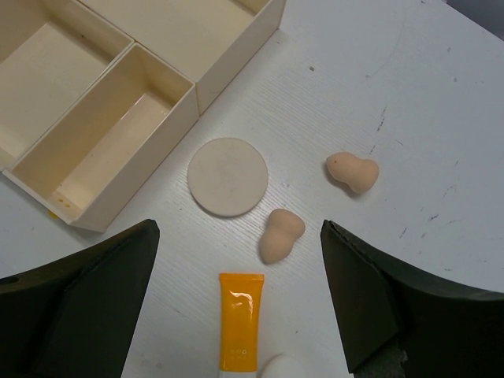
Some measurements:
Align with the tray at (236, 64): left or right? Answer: Left.
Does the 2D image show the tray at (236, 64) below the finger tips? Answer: No.
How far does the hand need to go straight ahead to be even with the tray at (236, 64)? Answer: 255 millimeters.
